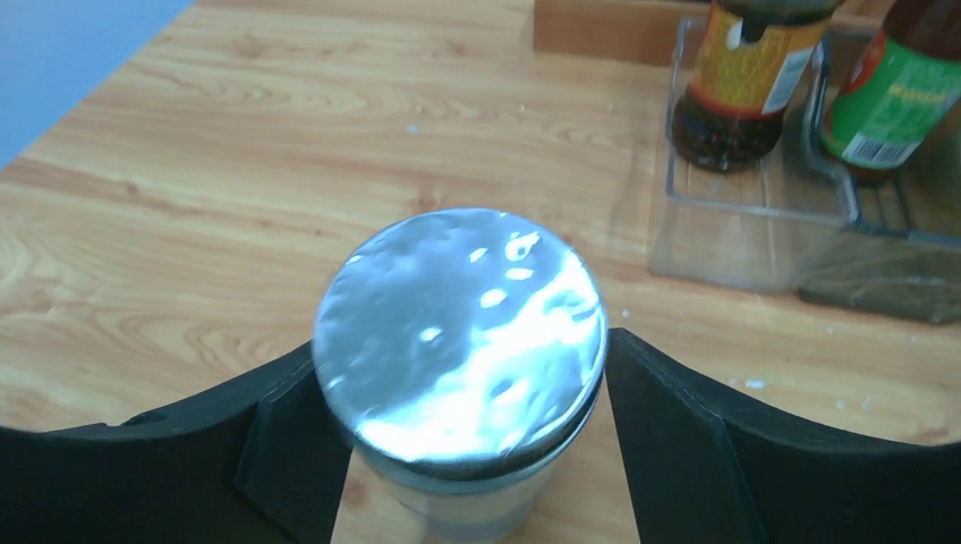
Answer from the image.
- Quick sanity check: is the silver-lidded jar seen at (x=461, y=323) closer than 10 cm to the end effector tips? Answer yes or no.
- yes
